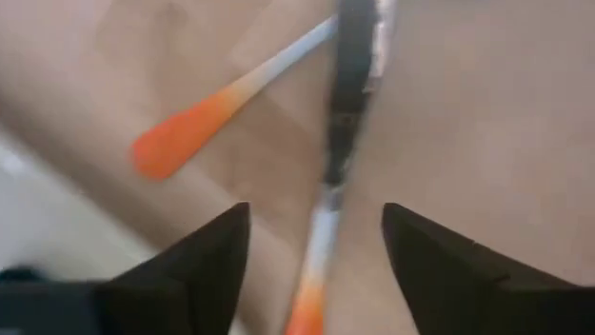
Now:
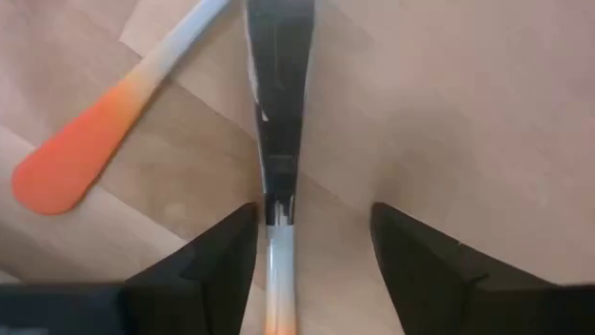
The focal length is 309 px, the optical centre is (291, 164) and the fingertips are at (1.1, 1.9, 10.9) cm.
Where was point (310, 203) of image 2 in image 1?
[353, 197]
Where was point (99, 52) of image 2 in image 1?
[210, 66]
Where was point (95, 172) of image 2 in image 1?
[191, 152]
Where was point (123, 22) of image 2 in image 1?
[231, 46]
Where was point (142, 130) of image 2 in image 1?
[232, 126]
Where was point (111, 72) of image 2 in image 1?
[216, 82]
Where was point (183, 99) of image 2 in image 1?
[269, 108]
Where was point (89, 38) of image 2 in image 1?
[205, 55]
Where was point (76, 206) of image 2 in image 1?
[172, 175]
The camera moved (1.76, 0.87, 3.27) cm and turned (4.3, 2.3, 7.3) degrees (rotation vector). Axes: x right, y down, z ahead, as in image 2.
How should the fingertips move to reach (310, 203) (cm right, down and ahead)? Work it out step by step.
Match in image 1: (353, 197)
Lens distortion: small
With the camera's turn undone = (353, 197) rotated by (-4.3, -2.3, -7.3) degrees = (346, 213)
Shift in x = 346 - 310 = 36 px
Pixels from centre = 346 - 291 = 55 px
Depth = (focal length × move right - pixels from centre × move ahead) / shift = (309 × 1.76 - 55 × 3.27) / 36 = (543.84 - 179.85) / 36 = 363.99 / 36 = 10.1 cm
Right of the camera = (x - centre x) × depth / focal length = (310 - 291) × 10.1 / 309 = 0.6 cm
Down from the camera = (y - centre y) × depth / focal length = (203 - 164) × 10.1 / 309 = 1.3 cm
Offset = (right, down, depth) - fingertips = (0.6, 1.3, 10.1) - (1.1, 1.9, 10.9) = (-0.5, -0.6, -0.8) cm
Between the fingers? yes
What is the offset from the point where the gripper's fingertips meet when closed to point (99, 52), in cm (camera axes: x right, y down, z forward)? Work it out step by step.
Match in image 1: (210, 66)
Lens distortion: small
With the camera's turn undone = (210, 66) rotated by (-4.3, -2.3, -7.3) degrees = (188, 102)
Shift in x = 188 - 99 = 89 px
Pixels from centre = 188 - 291 = -103 px
Depth = (focal length × move right - pixels from centre × move ahead) / shift = (309 × 1.76 - (-103) × 3.27) / 89 = (543.84 - (-336.81)) / 89 = 880.65 / 89 = 9.9 cm
Right of the camera = (x - centre x) × depth / focal length = (99 - 291) × 9.9 / 309 = -6.2 cm
Down from the camera = (y - centre y) × depth / focal length = (52 - 164) × 9.9 / 309 = -3.6 cm
Offset = (right, down, depth) - fingertips = (-6.2, -3.6, 9.9) - (1.1, 1.9, 10.9) = (-7.3, -5.5, -1.0) cm
Between the fingers? no
